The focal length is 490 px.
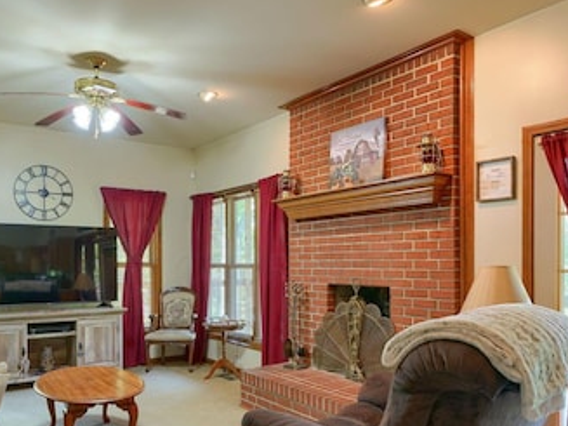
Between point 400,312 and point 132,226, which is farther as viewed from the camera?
point 132,226

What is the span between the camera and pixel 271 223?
192 inches

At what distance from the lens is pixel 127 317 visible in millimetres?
5724

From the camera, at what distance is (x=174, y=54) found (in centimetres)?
364

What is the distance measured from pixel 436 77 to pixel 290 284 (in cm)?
210

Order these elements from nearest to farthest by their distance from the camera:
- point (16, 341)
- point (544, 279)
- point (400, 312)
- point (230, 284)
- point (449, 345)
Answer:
point (449, 345) < point (544, 279) < point (400, 312) < point (16, 341) < point (230, 284)

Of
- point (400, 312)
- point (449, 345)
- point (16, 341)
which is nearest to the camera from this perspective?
point (449, 345)

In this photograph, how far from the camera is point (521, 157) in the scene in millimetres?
3006

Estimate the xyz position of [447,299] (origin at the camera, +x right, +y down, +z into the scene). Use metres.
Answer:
(1.08, 0.59, 3.20)

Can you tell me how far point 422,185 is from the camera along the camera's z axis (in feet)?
10.8

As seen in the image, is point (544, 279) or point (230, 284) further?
point (230, 284)

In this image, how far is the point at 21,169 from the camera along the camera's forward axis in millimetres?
5360

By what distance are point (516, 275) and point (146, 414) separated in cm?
296

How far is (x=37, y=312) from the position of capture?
4.89 meters

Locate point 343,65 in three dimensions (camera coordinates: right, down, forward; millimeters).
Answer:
(443, -1083, 3838)

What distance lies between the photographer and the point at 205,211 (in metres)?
6.06

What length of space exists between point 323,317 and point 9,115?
3713mm

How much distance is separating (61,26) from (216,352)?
3.85m

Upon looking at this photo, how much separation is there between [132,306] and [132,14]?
3.62 metres

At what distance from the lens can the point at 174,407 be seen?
4028 millimetres

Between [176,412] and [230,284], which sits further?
[230,284]

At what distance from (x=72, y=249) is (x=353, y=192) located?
126 inches

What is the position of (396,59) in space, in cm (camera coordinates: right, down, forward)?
(81, -107, 367)
